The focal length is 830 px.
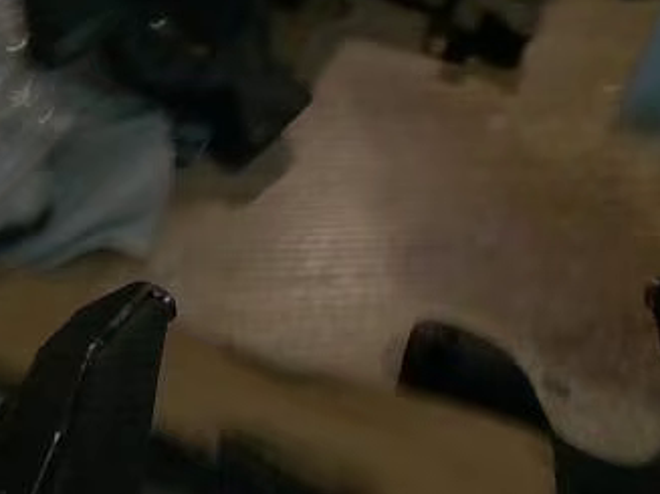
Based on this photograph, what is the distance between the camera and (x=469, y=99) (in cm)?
28.6

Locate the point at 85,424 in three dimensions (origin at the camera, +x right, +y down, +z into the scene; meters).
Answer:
(-0.023, 0.017, 0.080)

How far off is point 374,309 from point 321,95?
0.09m

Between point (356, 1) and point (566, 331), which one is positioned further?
point (356, 1)

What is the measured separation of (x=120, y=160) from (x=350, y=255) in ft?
0.21

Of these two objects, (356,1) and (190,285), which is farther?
(356,1)

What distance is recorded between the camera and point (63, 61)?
0.646ft

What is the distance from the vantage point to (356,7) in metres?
0.32

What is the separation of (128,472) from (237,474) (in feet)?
0.26

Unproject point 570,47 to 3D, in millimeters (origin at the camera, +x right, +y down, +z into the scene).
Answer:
(97, -81, 326)

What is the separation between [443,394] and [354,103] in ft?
0.39

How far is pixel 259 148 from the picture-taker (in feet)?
0.78

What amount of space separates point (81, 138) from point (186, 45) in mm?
38

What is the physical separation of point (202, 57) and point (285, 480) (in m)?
0.11

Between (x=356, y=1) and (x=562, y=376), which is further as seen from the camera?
(x=356, y=1)

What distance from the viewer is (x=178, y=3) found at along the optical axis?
210 millimetres

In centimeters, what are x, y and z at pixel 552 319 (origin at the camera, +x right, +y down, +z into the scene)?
(5.9, 1.9, 22.0)

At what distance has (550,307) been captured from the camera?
0.22m

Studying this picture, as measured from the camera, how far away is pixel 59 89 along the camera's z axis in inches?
7.89

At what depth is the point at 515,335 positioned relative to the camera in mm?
213

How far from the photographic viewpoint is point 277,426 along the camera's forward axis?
6.69 inches
